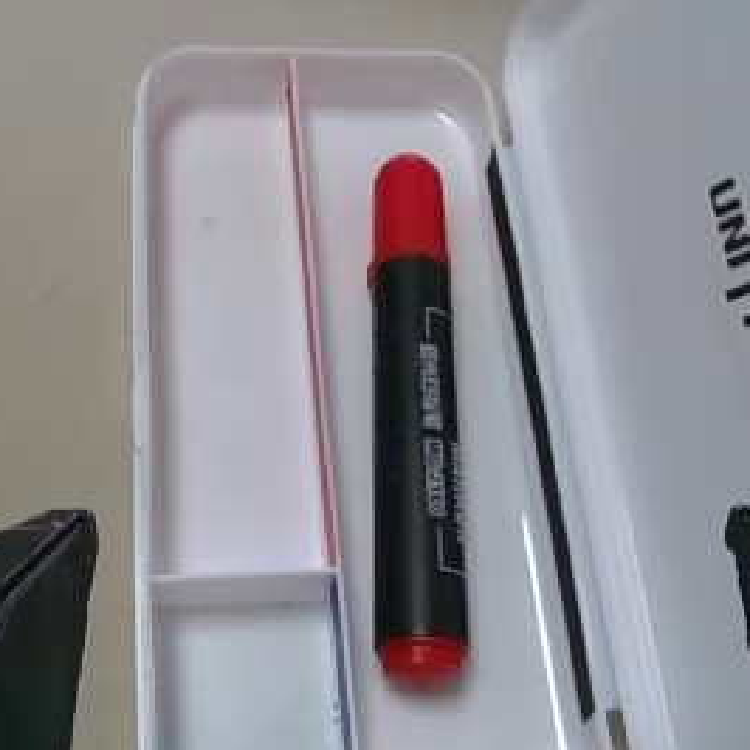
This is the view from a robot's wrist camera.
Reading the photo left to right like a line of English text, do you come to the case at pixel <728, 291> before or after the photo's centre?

after

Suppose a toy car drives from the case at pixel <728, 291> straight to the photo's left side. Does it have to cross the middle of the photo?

yes

